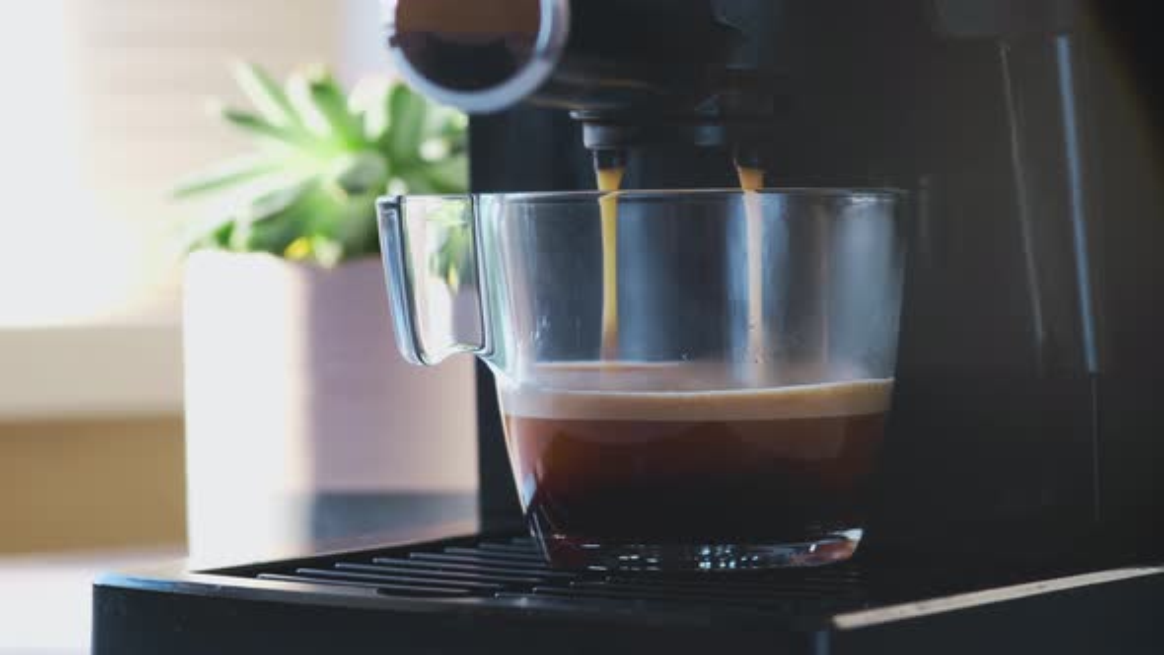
The white plant pot at pixel [306, 399] vs the transparent glass cup at pixel [667, 360]: is the first one nearer the camera? Write 1 for yes and 0 for no. Answer: 0
depth of the surface at [427, 28]
Answer in cm. Answer: about 56.3 cm
Report the depth value at the drip tray grate at pixel [569, 584]. Answer in cm. Answer: about 61.1 cm
Depth order question: does the green plant at pixel [322, 166] come after the espresso in cup at pixel [695, 468] going away from the camera? Write 1 for yes and 0 for no. Answer: 1
Distance of the surface at [354, 466] from the lens? Answer in cm. Answer: about 92.0 cm
